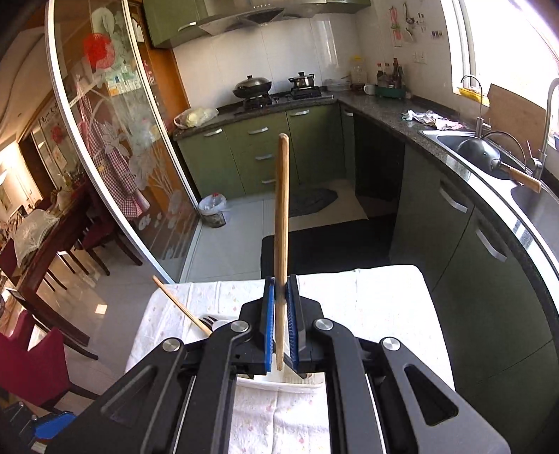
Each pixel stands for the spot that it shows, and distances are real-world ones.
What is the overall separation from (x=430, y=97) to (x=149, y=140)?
188.6cm

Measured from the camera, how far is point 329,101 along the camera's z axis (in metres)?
1.364

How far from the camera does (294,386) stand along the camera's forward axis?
24.1cm

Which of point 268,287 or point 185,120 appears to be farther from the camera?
point 185,120

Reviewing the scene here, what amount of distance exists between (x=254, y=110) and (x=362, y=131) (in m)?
0.790

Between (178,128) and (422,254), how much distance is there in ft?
6.036

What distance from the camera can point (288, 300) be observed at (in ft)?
0.329

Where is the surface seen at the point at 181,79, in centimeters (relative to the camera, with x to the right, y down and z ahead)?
(-93.6, -142.8, 159.2)

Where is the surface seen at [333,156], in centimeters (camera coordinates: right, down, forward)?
(44.0, -57.8, 168.6)

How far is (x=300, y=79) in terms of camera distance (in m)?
1.456

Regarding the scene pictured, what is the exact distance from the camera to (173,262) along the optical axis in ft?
4.358

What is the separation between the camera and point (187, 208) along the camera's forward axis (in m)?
1.657

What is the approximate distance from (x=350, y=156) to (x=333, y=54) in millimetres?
1094

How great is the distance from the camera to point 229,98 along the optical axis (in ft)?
5.850

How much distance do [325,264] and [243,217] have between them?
85.7cm

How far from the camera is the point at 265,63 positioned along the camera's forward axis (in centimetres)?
158.1

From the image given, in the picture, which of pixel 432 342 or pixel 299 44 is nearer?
pixel 432 342

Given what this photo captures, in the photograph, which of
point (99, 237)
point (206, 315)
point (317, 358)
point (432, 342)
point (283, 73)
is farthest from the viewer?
point (283, 73)

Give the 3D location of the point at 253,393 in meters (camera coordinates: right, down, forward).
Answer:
(-0.040, 0.252, 0.259)

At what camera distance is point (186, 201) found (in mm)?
1651

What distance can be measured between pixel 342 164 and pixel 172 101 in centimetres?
158.1

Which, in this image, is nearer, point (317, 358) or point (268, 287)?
point (317, 358)

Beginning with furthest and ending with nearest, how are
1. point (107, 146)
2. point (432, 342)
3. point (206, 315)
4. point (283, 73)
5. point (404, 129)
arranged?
point (283, 73) > point (107, 146) > point (404, 129) > point (206, 315) > point (432, 342)
